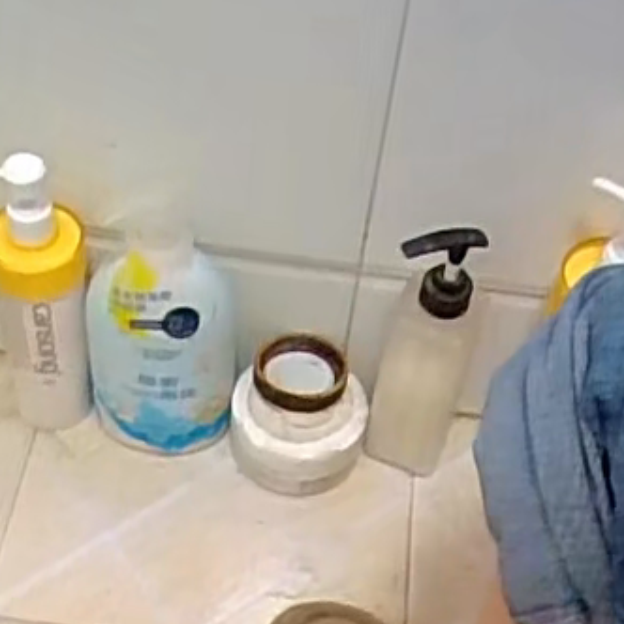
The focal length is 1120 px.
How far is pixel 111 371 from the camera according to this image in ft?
2.77

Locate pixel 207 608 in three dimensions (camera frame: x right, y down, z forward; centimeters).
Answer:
(-7.8, 22.0, 81.6)

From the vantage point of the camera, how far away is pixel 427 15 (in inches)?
28.94

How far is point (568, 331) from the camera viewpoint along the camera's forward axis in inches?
16.84

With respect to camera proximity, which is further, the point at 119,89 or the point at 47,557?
the point at 119,89

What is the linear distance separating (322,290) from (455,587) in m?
0.26

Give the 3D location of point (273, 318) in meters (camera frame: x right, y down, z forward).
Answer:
(-0.032, 0.006, 0.935)

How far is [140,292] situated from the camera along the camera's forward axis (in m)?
0.77

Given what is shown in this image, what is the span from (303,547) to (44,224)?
0.31m

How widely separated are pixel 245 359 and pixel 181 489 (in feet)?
0.39

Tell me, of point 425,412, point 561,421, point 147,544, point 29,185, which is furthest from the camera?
point 425,412

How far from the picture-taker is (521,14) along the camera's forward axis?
73.5 cm

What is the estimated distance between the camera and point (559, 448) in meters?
0.41

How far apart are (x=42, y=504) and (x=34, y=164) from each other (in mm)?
267

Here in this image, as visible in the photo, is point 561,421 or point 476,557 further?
point 476,557

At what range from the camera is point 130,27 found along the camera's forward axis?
2.886ft

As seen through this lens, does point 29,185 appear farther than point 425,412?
No

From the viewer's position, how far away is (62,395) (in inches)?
35.35

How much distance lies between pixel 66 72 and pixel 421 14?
1.108ft

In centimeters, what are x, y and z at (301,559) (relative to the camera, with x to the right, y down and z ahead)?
(-0.8, 19.1, 84.9)

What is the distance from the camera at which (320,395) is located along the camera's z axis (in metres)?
0.87

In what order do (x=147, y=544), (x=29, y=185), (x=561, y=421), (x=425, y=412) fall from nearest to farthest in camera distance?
(x=561, y=421) → (x=29, y=185) → (x=147, y=544) → (x=425, y=412)

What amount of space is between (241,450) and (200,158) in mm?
318
